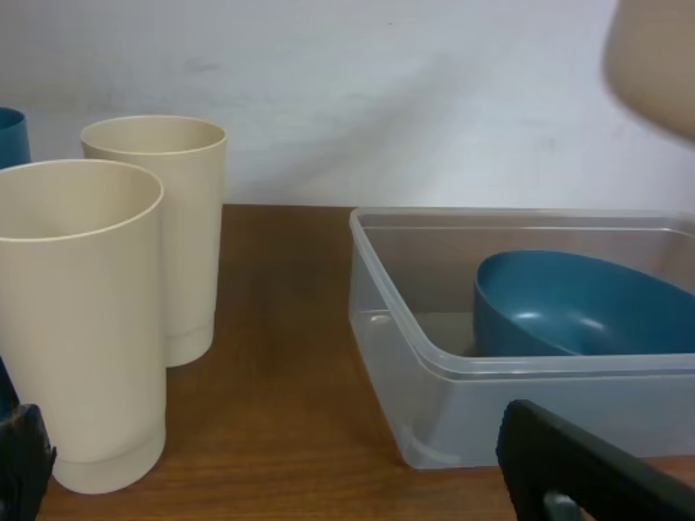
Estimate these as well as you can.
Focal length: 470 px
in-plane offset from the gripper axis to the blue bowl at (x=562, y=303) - right 9.7 inches, down 5.5 inches
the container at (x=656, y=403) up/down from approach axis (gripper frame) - down 4.4 inches
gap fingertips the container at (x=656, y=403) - 10.7 inches
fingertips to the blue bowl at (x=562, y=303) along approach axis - 11.0 inches
